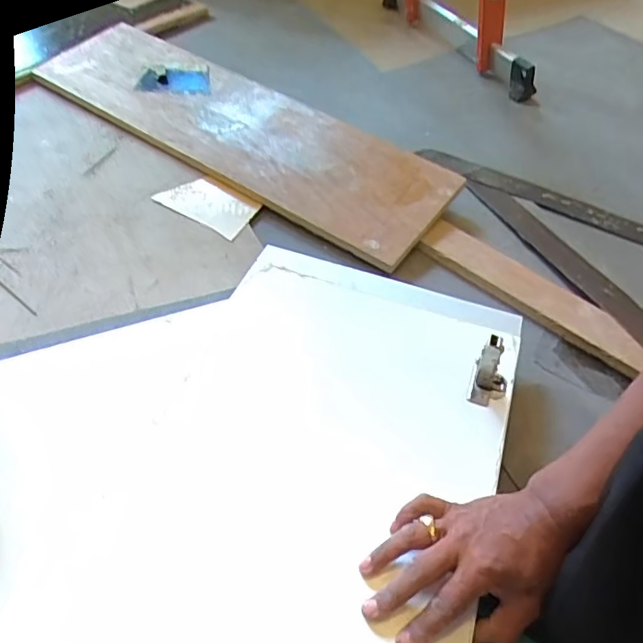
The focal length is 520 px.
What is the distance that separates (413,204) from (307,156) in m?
0.20

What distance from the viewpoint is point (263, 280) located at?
2.214 ft

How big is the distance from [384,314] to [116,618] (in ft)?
1.36

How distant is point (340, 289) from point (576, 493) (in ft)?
1.17

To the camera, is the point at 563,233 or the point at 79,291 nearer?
the point at 79,291

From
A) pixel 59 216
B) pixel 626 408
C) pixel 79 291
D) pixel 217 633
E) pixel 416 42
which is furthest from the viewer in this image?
pixel 416 42

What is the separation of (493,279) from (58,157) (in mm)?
723

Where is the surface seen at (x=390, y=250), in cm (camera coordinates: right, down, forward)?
(10.1, -10.5, 76.7)

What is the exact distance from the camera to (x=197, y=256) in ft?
2.47

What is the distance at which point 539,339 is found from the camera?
27.54 inches

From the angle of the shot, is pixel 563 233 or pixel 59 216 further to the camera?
pixel 563 233

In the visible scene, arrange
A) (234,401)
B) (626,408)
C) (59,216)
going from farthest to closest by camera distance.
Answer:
(59,216)
(234,401)
(626,408)

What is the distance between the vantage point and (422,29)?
4.442 ft

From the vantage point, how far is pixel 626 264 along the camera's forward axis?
848mm

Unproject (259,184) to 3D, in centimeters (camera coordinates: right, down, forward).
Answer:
(-9.8, -21.6, 82.6)

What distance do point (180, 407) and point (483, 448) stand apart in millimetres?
373

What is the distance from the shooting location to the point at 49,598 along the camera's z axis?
42.8 cm

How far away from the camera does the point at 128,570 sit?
45.3cm

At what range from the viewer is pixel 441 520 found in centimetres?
44.9

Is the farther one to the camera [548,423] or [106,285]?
[106,285]

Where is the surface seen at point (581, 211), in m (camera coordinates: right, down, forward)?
(0.449, -0.190, 0.904)

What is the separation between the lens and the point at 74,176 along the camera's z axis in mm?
839

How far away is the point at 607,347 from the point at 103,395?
62.8cm
